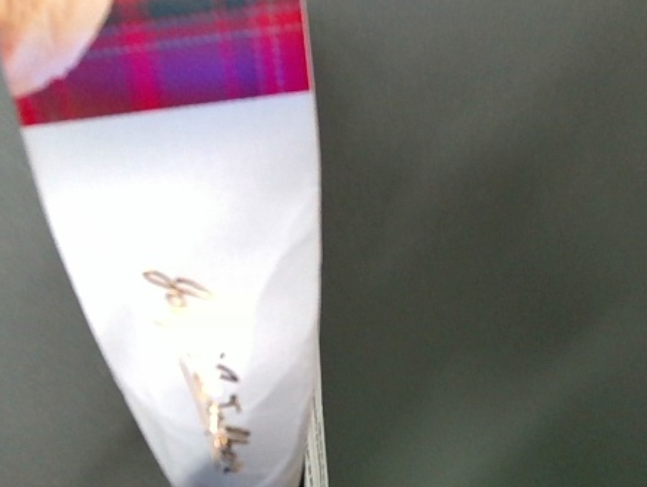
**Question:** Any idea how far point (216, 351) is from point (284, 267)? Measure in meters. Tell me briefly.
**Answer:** Close to 0.016 m.

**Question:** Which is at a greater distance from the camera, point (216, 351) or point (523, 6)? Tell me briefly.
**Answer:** Point (523, 6) is the more distant one.

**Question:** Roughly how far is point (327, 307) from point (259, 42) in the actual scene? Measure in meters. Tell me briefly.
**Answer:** Somewhere around 0.132 m.

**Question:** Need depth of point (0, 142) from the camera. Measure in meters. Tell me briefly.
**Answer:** Somewhere near 0.162 m.

